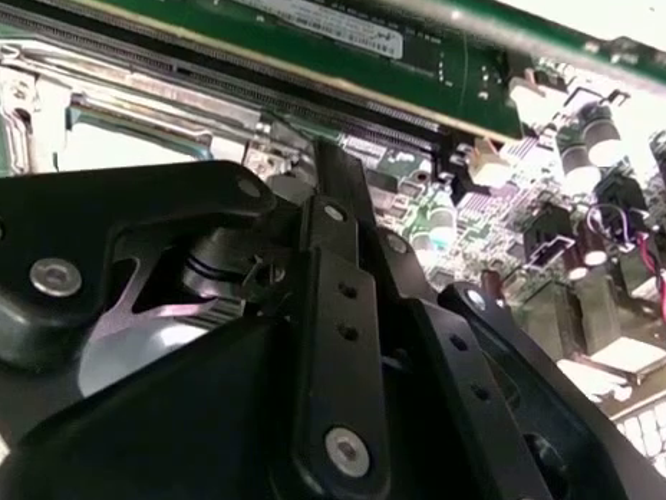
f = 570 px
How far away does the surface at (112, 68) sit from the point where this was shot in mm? 143
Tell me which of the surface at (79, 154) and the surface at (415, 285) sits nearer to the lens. surface at (415, 285)
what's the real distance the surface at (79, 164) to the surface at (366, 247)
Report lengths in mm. 99
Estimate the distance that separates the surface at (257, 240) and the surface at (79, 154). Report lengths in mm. 84
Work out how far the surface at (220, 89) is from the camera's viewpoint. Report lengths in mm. 145
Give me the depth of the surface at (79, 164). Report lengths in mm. 167
